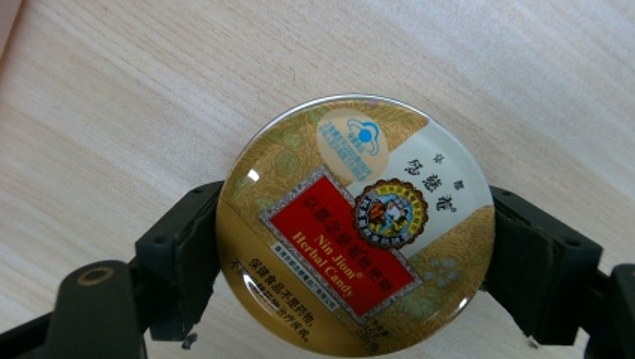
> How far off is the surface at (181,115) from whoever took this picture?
98 millimetres
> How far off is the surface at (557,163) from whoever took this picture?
99 millimetres
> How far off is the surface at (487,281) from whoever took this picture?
79 millimetres
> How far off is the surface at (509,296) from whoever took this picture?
72 millimetres
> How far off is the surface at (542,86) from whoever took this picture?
93 millimetres
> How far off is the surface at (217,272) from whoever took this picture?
79 millimetres
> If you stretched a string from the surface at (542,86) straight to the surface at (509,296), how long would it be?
62 millimetres
